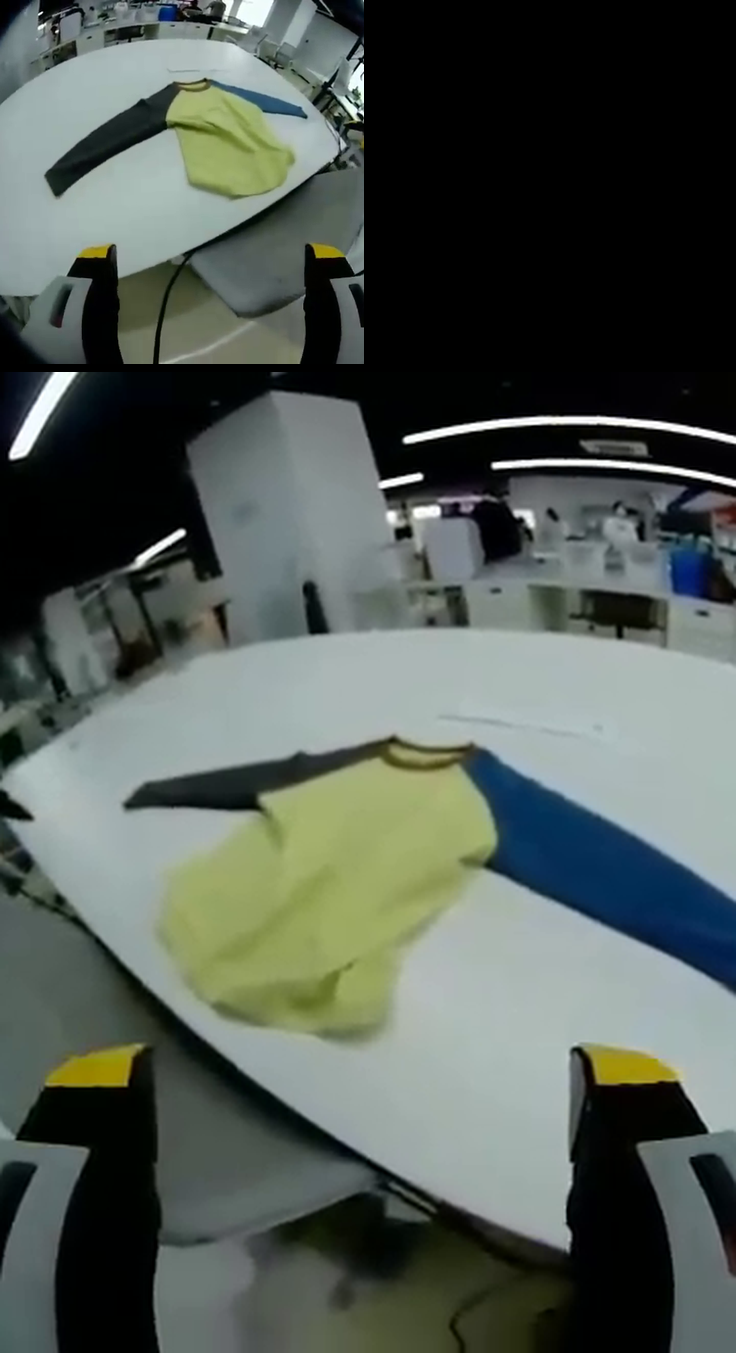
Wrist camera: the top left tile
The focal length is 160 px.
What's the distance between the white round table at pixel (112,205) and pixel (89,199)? About 0.054 m.
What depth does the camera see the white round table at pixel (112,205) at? About 0.275 m.
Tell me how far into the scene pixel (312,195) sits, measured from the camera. About 0.314 m.
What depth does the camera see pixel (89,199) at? About 0.274 m.
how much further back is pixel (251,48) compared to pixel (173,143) About 1.311 m.
